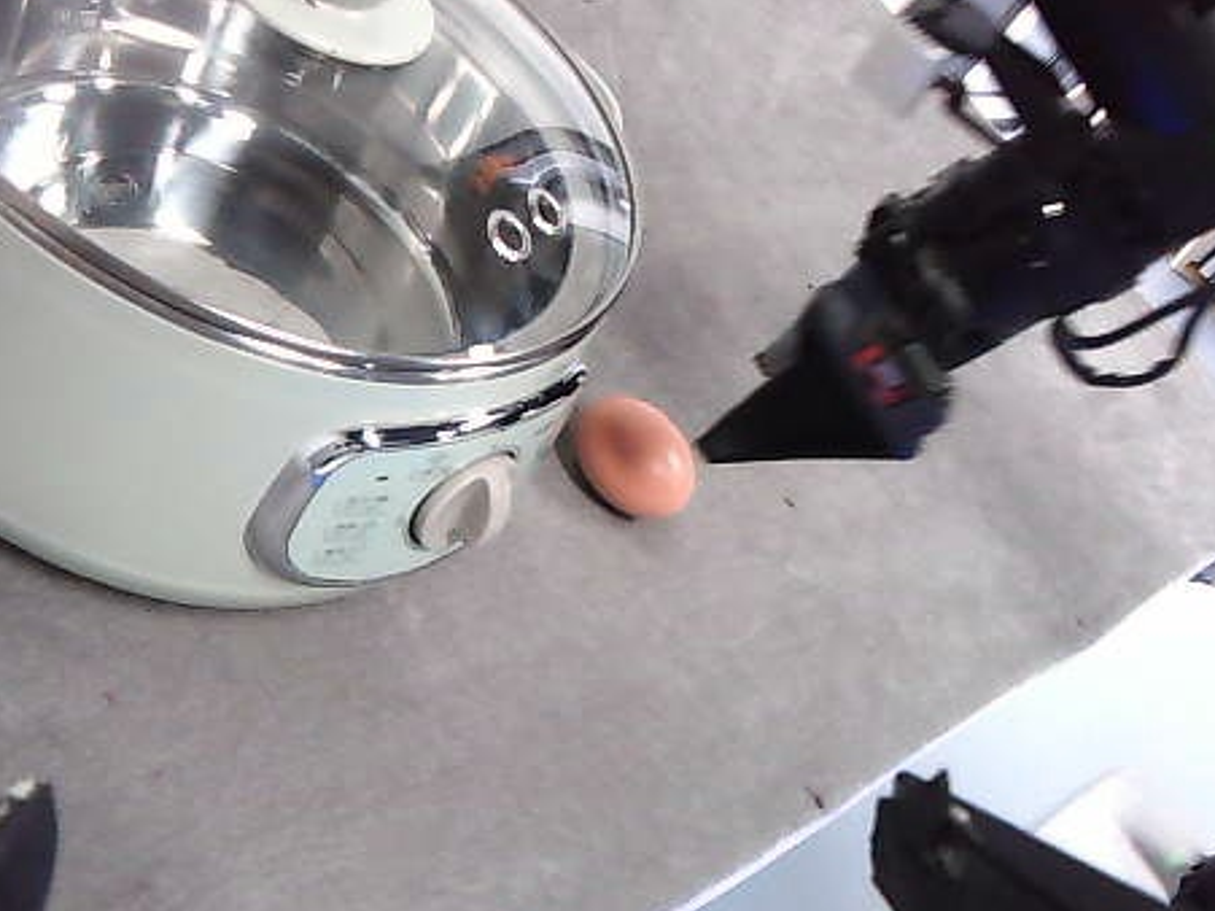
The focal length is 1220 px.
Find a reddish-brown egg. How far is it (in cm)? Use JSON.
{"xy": [634, 456], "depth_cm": 52.4}
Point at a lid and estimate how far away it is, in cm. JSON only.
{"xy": [330, 154], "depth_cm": 47.4}
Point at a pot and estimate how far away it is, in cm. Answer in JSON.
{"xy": [222, 235], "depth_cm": 48.9}
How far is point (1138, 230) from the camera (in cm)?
38.8
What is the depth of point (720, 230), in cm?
70.6
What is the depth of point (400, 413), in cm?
33.0
